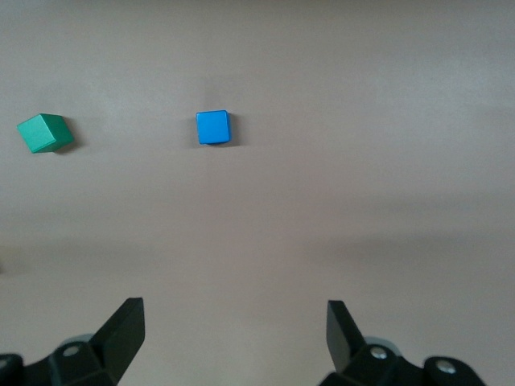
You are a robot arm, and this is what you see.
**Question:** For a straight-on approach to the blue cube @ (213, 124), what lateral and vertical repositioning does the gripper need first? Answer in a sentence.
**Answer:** Translate 58 millimetres left and 131 millimetres up.

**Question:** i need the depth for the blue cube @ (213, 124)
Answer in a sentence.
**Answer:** The camera is 490 millimetres from the blue cube @ (213, 124).

